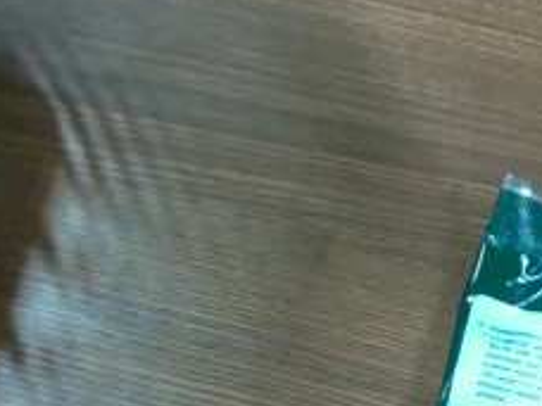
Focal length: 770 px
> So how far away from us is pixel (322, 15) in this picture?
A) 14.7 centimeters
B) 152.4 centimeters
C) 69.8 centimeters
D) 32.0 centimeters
D
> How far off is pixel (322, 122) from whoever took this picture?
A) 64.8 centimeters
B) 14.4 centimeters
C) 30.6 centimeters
C
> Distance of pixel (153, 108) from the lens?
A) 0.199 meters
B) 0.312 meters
B
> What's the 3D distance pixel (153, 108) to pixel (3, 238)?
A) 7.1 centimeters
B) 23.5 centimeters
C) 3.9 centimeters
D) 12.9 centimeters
A
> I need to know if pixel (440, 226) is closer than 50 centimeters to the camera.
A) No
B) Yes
B
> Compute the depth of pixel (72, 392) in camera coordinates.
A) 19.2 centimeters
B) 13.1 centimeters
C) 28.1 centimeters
C
